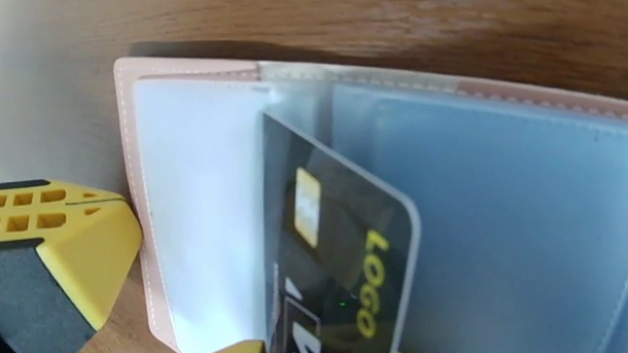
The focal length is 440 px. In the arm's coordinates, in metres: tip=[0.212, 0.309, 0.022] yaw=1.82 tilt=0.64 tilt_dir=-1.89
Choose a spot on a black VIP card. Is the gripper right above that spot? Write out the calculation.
Black VIP card: pixel (342, 234)
Spot straight below the gripper: (330, 342)
Gap right in the image ≈ 0.013 m
Gap up in the image ≈ 0.037 m
Image right, in the arm's axes = (cos(yaw), sin(yaw)) = (cos(1.82), sin(1.82)) = (-0.247, 0.969)
Image up, in the arm's axes = (-sin(yaw), cos(yaw)) = (-0.969, -0.247)
Move = gap right · image right + gap up · image up = 0.013 · (-0.247, 0.969) + 0.037 · (-0.969, -0.247) = (-0.039, 0.003) m
New position = tip + move = (0.212, 0.309) + (-0.039, 0.003) = (0.173, 0.312) m
Distance to move = √((-0.039)² + 0.003²) = 0.039 m
Lined up (within 0.02 m)? 0.039 ≥ 0.02, so no
